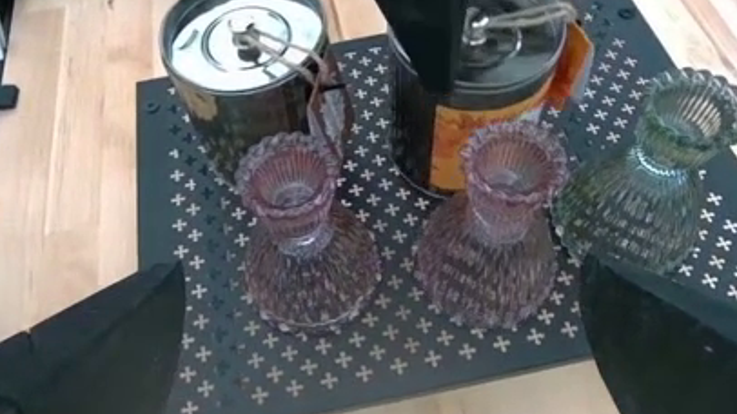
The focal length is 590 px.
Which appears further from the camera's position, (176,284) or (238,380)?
(238,380)

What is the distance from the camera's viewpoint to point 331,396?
0.869 ft

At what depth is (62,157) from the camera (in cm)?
50.0

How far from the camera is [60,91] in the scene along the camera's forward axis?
0.54 m

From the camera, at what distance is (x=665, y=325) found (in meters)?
0.09

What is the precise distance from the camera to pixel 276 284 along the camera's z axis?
0.26 m

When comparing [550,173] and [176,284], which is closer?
[176,284]

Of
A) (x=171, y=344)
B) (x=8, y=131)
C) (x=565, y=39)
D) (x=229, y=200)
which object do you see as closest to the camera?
(x=171, y=344)

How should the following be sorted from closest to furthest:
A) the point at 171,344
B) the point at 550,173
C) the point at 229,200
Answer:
the point at 171,344, the point at 550,173, the point at 229,200

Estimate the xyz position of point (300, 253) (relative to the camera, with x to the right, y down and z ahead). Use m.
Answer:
(-0.029, 0.020, 0.252)

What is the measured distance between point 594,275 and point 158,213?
258 mm

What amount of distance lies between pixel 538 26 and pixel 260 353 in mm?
189

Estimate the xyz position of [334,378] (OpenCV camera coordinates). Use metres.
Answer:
(-0.016, 0.077, 0.269)

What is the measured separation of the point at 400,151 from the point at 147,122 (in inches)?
6.11

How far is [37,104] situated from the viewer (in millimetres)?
531

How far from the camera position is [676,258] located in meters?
0.28

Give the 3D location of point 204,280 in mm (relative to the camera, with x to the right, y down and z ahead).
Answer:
(-83, 37, 294)

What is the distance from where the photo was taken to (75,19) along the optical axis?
0.58 m

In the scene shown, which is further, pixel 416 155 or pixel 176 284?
pixel 416 155

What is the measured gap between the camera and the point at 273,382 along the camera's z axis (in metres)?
0.27

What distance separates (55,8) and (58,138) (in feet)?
0.59

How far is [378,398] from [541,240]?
10.6cm

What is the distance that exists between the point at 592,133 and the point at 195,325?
0.23 meters
